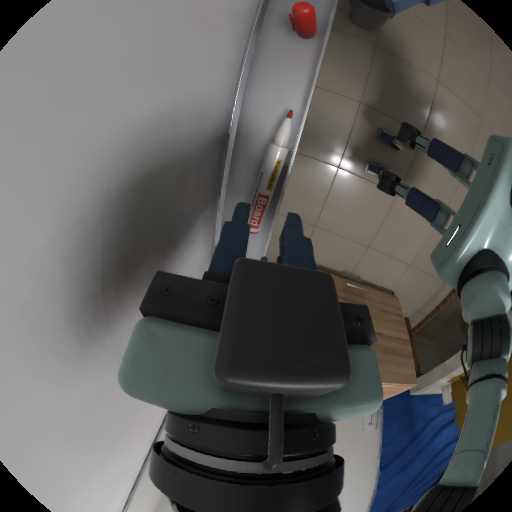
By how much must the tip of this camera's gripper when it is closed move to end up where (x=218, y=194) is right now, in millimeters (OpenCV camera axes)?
(-45, -34, 31)

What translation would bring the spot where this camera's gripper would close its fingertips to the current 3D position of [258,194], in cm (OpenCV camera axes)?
(-0.6, -2.8, 1.7)

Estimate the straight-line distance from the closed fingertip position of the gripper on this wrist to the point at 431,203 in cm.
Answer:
60.3

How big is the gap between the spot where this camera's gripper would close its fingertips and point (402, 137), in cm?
68.0

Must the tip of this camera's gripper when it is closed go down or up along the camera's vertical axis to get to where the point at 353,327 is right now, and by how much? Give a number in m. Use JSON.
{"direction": "down", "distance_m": 0.056}

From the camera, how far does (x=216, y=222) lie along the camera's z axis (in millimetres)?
207

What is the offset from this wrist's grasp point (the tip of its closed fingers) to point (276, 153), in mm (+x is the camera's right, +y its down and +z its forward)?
(9, -57, -10)

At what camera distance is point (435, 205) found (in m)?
0.41

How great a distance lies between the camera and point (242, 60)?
0.342ft

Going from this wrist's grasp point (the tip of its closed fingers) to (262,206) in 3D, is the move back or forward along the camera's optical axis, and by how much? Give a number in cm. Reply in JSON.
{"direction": "forward", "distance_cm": 2.4}

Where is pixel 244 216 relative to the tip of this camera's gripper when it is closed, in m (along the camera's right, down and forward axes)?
(-0.016, 0.001, -0.025)

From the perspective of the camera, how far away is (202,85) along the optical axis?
85 millimetres

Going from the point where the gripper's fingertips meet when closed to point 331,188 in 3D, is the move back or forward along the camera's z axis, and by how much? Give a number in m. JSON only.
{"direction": "forward", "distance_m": 0.879}

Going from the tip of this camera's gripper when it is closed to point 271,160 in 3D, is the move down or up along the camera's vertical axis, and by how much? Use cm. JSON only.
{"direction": "up", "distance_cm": 5.2}

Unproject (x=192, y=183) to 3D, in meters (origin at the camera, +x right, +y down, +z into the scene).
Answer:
(-0.046, -0.052, 0.131)

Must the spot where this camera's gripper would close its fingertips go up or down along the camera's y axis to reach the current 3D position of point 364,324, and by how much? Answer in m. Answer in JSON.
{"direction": "down", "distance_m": 0.056}

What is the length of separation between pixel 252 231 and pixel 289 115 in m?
0.12

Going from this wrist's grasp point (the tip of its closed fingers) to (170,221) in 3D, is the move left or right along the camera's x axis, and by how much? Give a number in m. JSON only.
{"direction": "left", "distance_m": 0.064}

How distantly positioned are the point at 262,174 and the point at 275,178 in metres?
0.01

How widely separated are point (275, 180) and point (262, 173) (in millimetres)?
13
